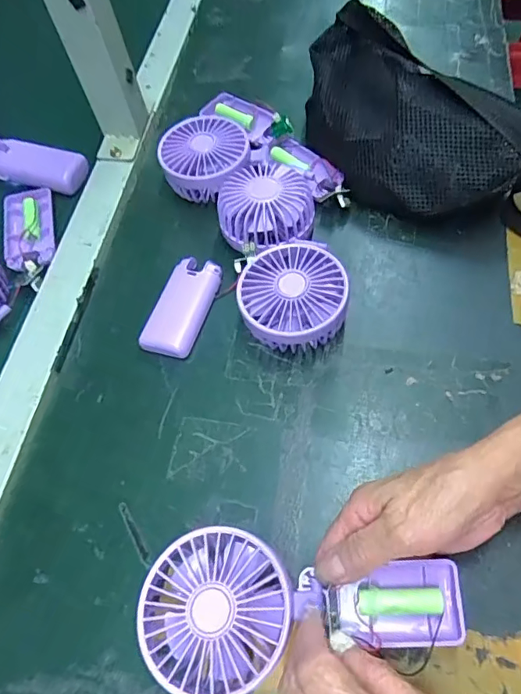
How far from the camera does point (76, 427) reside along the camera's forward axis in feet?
1.295

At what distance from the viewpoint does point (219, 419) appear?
15.23 inches

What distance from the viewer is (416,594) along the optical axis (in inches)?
11.21

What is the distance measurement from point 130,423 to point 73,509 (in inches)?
2.77

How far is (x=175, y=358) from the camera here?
42.0 cm

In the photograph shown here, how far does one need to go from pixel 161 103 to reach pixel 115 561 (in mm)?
488

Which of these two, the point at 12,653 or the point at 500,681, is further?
the point at 12,653

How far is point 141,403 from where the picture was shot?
405 mm

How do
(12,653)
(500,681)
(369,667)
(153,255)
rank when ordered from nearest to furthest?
1. (369,667)
2. (500,681)
3. (12,653)
4. (153,255)

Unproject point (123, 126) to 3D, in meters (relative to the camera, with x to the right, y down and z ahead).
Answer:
(-0.143, -0.231, 0.531)

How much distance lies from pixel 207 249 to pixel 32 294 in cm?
16.0

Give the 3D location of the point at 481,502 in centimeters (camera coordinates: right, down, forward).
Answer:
(12.2, 8.5, 26.4)

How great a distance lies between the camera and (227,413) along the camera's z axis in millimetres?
388

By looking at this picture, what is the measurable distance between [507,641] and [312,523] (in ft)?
0.445

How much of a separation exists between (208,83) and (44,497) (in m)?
0.496

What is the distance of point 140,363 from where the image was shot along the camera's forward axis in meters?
0.424

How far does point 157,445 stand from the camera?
1.260 feet

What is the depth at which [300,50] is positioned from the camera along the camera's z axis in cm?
59.8

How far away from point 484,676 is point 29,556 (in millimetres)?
300

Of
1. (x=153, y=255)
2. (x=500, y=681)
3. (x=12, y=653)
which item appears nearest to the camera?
(x=500, y=681)

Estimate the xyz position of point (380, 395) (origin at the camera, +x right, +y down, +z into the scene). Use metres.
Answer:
(0.093, 0.037, 0.378)

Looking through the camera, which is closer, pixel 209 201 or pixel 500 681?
pixel 500 681

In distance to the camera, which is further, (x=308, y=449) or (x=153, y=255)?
(x=153, y=255)
